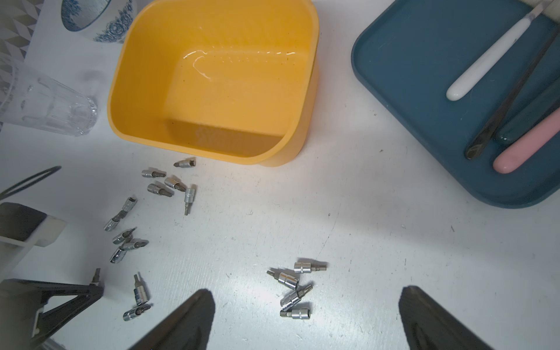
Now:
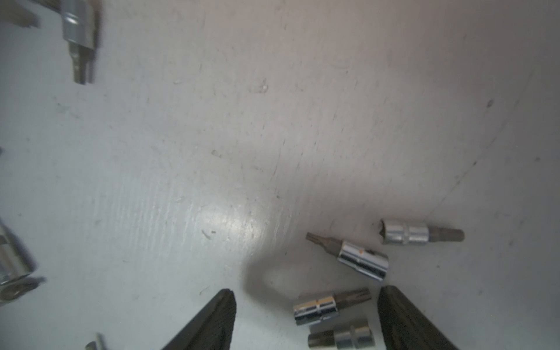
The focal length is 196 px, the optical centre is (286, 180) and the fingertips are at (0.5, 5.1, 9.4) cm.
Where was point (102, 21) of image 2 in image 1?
[196, 192]
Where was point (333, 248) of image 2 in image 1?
[276, 277]
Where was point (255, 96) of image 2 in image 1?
[248, 216]
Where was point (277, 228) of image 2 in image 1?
[256, 270]
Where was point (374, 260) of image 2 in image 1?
[291, 280]
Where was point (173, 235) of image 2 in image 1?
[213, 276]
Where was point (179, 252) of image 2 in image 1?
[215, 285]
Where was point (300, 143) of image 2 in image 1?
[264, 233]
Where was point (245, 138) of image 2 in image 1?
[244, 232]
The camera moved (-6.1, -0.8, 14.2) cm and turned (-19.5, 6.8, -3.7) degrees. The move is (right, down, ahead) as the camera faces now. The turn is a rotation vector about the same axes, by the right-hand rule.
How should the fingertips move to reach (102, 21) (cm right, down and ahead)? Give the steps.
In image 1: (196, 192)
Lens distortion: small, but non-square pixels can throw off triangulation
Depth by eye ≈ 9.3 cm
Right of the camera ≈ -8.8 cm
Down from the camera ≈ -7.0 cm
Offset = (right, down, depth) − fingertips = (-8.8, -7.0, 9.3) − (0.5, 5.1, 9.4) = (-9.3, -12.1, -0.1) cm
Would the fingertips close on that exact spot? no
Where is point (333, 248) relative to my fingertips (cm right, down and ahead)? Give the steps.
In image 1: (276, 277)
Lens distortion: small
Corrected for the turn = (276, 277) rotated by (19.5, -6.8, 3.7) degrees = (251, 203)
Shift in x = 251 − 333 = -82 px
Pixels from centre = 251 − 286 = -35 px
Depth = (focal length × move right − pixels from centre × move ahead) / shift = (196 × (-6.1) − (-35) × 14.2) / (-82) = (-1195.6 − (-497)) / (-82) = -698.6 / (-82) = 8.5 cm
Right of the camera ≈ 2.0 cm
Down from the camera ≈ 2.8 cm
Offset = (right, down, depth) − fingertips = (2.0, 2.8, 8.5) − (0.5, 5.1, 9.4) = (1.5, -2.3, -0.9) cm
Would the fingertips close on that exact spot? no
